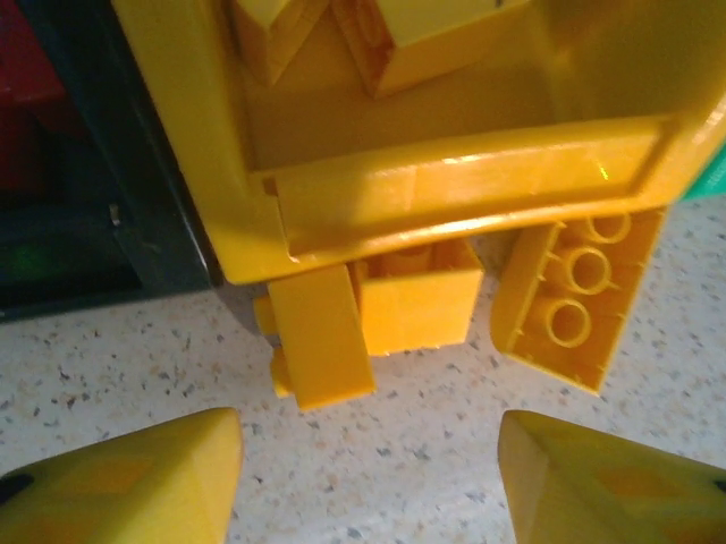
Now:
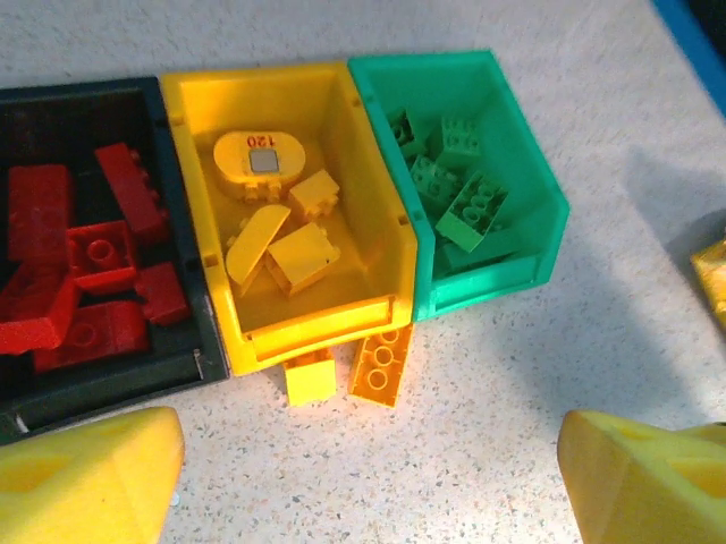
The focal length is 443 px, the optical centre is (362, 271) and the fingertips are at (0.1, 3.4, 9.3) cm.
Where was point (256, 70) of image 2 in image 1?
out of view
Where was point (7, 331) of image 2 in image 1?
out of view
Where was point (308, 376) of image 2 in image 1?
[414, 300]
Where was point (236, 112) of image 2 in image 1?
out of view
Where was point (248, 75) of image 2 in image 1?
out of view
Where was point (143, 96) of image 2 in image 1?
out of view
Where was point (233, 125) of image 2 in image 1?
out of view
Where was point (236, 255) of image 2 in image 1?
out of view
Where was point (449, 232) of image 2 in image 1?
out of view
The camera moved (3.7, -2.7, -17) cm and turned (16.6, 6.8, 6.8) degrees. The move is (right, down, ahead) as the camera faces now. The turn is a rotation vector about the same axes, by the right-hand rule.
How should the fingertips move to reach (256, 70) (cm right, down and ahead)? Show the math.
In image 1: out of view, so can't triangulate
Depth by eye ≈ 28.0 cm
Right of the camera = (x - centre x) · depth / focal length = (256 - 362) · 28.0 / 443 = -6.7 cm
Down from the camera = (y - centre y) · depth / focal length = (70 - 271) · 28.0 / 443 = -12.7 cm
From the fingertips = (right, down, depth) - fingertips = (-6.7, -12.7, 28.0) - (0.1, 3.4, 9.3) = (-6.8, -16.1, 18.7) cm
If I closed now, would that point be between the fingertips? no
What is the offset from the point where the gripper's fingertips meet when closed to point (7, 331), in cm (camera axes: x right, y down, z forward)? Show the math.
In image 1: out of view, so can't triangulate
Depth by eye ≈ 21.8 cm
Right of the camera ≈ -17.7 cm
Down from the camera ≈ 3.0 cm
From the fingertips = (right, down, depth) - fingertips = (-17.7, 3.0, 21.8) - (0.1, 3.4, 9.3) = (-17.8, -0.4, 12.5) cm
If I closed now, would that point be between the fingertips? no
